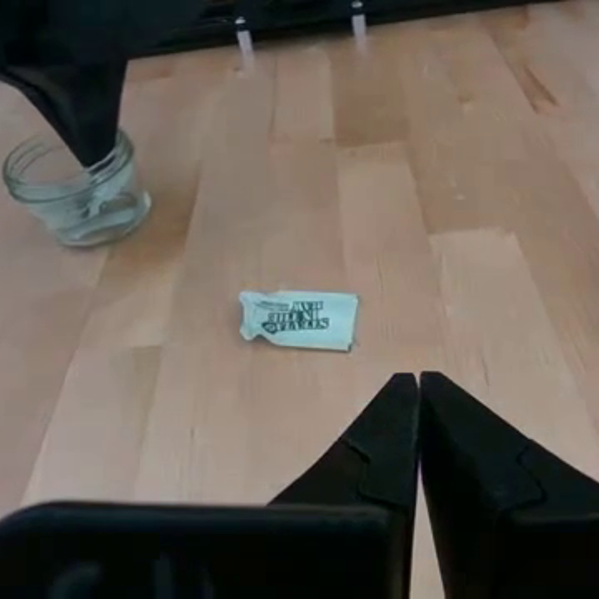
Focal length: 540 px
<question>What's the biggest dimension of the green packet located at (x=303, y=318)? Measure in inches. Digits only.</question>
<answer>2.1</answer>
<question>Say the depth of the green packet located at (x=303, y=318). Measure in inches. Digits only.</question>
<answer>10.5</answer>
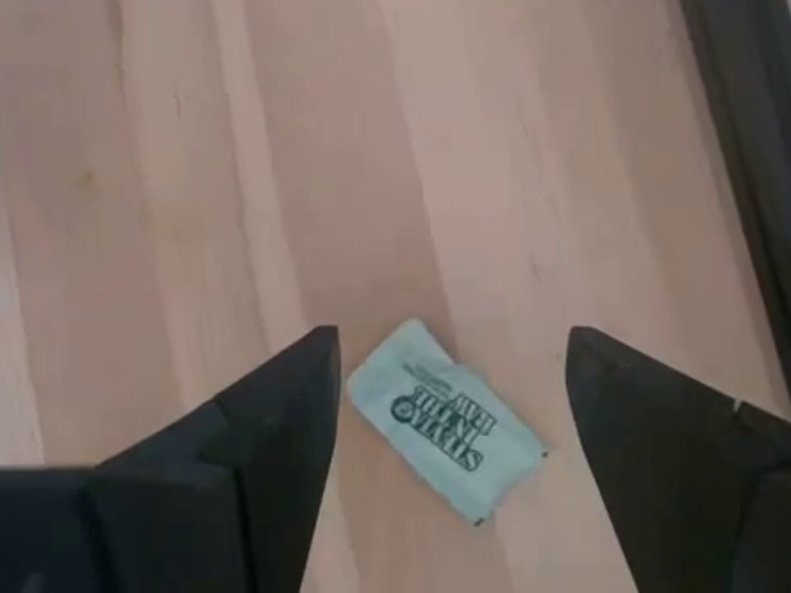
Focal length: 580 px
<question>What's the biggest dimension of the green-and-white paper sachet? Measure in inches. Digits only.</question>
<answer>2.3</answer>
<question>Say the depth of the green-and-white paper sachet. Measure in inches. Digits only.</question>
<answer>7.2</answer>
